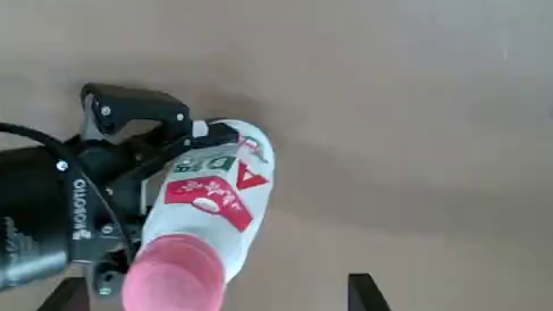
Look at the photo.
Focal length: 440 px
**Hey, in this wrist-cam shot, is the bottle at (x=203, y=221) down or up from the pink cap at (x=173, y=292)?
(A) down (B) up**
B

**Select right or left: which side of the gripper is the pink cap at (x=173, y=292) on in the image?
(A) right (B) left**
B

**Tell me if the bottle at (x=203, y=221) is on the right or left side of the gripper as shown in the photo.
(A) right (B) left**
B

